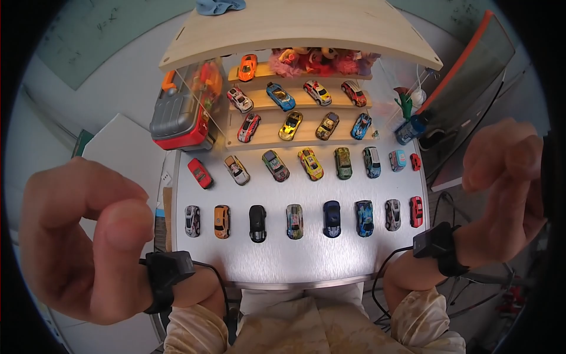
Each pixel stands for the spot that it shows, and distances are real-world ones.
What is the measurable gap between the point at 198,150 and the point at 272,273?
0.31m

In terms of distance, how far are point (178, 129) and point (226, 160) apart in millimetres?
119

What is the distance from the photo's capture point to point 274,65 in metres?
0.29

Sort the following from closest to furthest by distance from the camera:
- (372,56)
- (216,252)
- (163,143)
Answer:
(372,56), (163,143), (216,252)

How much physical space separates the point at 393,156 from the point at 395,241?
18.3 cm

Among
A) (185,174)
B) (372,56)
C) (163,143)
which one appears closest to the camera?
(372,56)

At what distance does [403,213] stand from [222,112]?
0.46 m

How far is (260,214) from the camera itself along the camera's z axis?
32.6 cm

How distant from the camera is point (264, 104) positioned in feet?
1.11

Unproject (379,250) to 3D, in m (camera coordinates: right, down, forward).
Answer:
(0.204, 0.154, 0.310)

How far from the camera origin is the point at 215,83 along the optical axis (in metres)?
0.33

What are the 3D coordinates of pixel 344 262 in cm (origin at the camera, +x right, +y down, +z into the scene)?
(12.6, 17.0, 31.0)

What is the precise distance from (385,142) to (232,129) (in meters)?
0.35

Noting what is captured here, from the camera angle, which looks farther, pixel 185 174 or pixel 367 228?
pixel 185 174

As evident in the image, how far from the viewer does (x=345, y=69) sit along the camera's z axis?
0.923 feet

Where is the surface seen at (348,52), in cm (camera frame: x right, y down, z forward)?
(13.1, -23.8, 27.2)

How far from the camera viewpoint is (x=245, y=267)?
1.042ft

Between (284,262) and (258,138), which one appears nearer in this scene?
(284,262)

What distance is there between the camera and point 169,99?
0.870 ft

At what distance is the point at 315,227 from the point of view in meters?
0.33

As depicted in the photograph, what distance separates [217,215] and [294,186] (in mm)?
158

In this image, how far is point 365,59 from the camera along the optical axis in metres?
0.26

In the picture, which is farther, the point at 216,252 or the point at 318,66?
the point at 216,252
